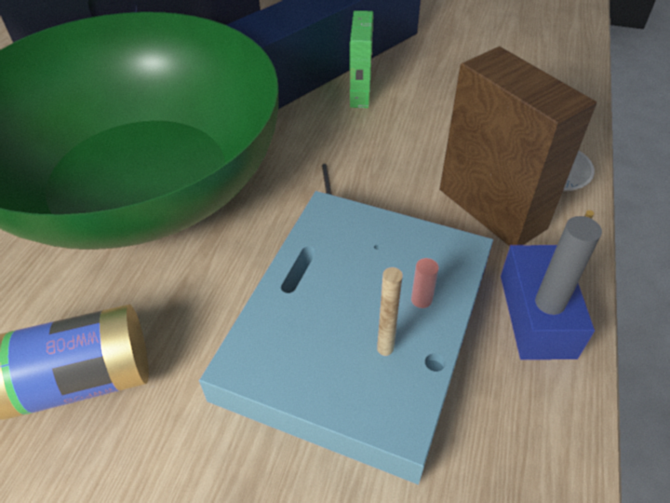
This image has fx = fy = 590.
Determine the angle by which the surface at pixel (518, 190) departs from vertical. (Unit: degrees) roughly 0 degrees
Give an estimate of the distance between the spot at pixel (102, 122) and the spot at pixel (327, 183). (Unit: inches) roughly 8.3 inches
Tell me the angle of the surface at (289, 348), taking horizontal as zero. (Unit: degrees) roughly 0 degrees
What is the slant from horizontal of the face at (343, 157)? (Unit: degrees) roughly 0 degrees
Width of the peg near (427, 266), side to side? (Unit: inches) roughly 0.5 inches
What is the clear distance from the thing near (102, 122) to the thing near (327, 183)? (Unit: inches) roughly 2.2 inches
